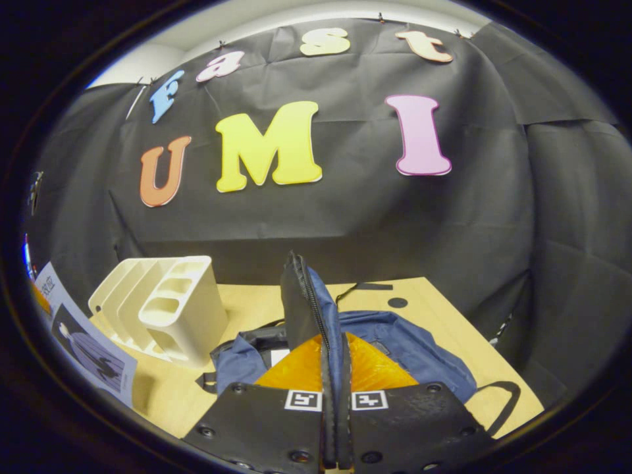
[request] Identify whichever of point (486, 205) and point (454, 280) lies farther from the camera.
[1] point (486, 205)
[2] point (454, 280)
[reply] 2
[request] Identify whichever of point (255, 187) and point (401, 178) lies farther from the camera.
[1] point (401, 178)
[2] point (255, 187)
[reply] 2
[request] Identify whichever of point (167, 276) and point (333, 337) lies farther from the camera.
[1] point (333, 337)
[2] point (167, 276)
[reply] 2
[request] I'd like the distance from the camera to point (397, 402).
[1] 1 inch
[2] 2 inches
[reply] 2
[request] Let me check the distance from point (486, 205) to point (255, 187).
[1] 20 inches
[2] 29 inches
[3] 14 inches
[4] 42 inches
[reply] 2
